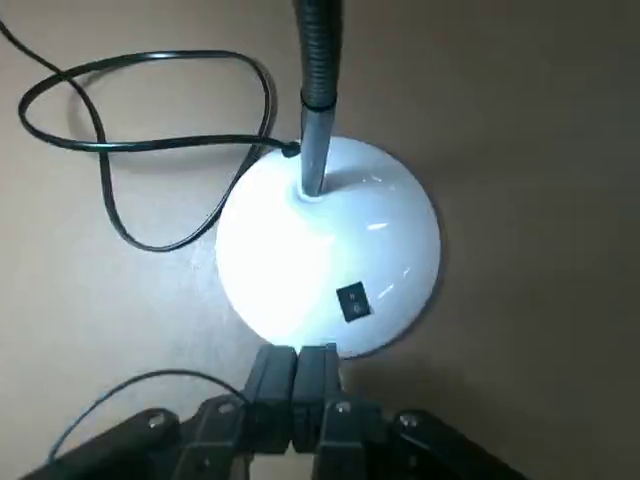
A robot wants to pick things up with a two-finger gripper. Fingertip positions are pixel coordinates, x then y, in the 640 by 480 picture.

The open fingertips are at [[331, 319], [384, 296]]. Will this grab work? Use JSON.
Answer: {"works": true}

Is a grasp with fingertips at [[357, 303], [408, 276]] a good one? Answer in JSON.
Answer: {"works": false, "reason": "finger_hits_object"}

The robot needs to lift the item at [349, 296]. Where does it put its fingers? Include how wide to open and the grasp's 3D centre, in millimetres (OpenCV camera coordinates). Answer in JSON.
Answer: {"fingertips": [[323, 310], [384, 289]], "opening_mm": 38, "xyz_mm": [18, 33, 227]}

